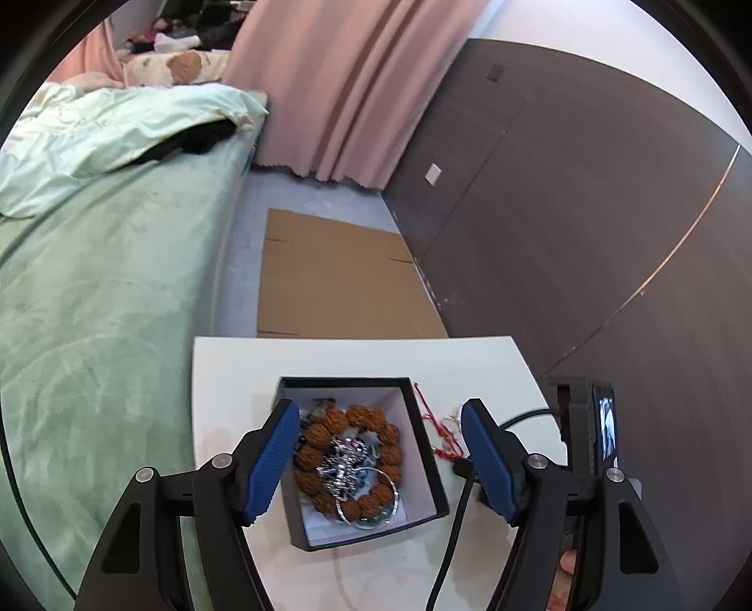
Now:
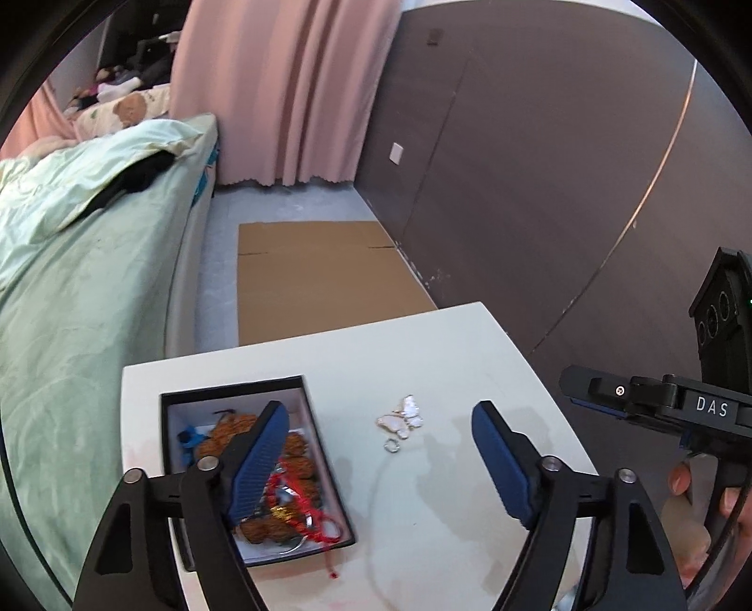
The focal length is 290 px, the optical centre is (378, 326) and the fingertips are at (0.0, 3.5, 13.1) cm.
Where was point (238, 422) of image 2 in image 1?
[341, 411]
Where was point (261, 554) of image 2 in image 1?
[339, 534]
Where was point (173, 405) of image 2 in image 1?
[287, 388]
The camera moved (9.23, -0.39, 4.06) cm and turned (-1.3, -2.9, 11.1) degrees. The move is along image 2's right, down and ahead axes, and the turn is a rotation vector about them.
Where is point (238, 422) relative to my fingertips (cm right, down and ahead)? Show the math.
Same point in image 1: (341, 411)
Lens distortion: too large to triangulate
Estimated depth ≈ 16.8 cm
Right of the camera ≈ -9.2 cm
Down from the camera ≈ 6.3 cm
Offset = (right, down, depth) - fingertips = (-9.2, 6.3, 16.8) - (0.0, 3.5, 13.1) = (-9.2, 2.8, 3.7) cm
If I closed now, would that point be between the fingertips? no
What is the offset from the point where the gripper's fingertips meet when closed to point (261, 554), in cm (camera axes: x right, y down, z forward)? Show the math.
Same point in image 1: (339, 534)
Lens distortion: too large to triangulate
Estimated depth ≈ 14.2 cm
Right of the camera ≈ -8.1 cm
Down from the camera ≈ 15.8 cm
Offset = (right, down, depth) - fingertips = (-8.1, 15.8, 14.2) - (0.0, 3.5, 13.1) = (-8.1, 12.3, 1.1) cm
If I closed now, would that point be between the fingertips? no
